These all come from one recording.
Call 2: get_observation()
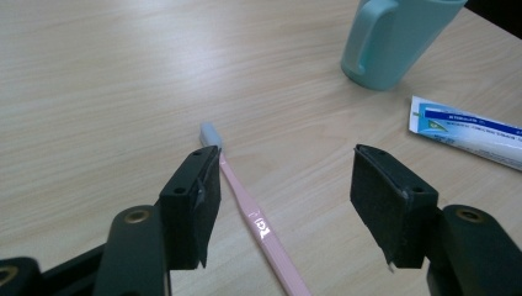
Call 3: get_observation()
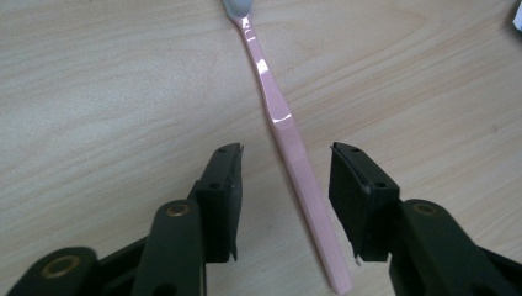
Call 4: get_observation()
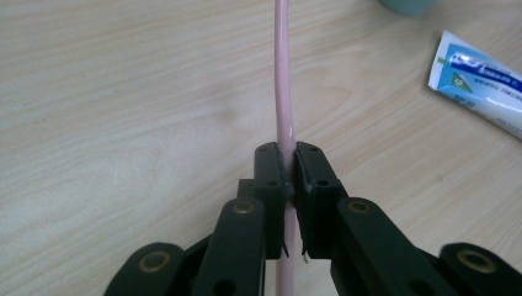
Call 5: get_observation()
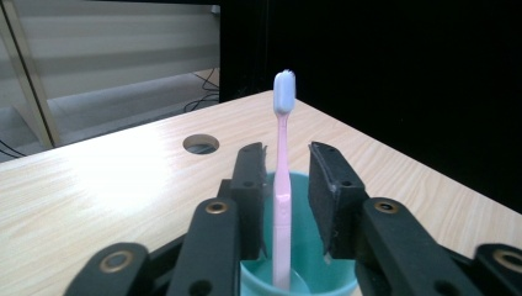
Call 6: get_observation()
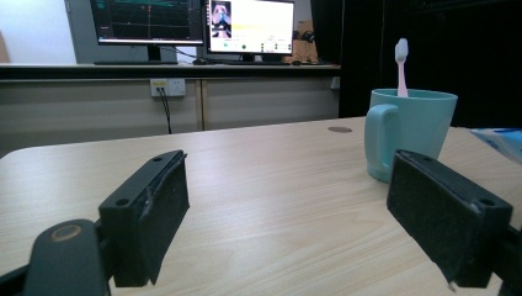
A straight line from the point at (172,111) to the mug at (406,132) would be 129 cm long.
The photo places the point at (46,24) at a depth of 275 cm.
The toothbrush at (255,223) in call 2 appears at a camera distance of 18 cm.
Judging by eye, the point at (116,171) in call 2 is 19 cm from the camera.
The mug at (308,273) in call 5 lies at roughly 20 cm from the camera.
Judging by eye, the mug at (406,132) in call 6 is 28 cm from the camera.
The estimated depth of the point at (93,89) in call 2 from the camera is 23 cm.
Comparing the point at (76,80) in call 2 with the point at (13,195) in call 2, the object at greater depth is the point at (76,80) in call 2.
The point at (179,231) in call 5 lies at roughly 25 cm from the camera.
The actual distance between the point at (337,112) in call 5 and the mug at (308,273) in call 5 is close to 85 cm.
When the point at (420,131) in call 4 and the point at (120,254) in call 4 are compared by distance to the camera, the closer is the point at (120,254) in call 4.
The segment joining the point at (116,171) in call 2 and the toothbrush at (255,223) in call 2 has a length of 11 cm.
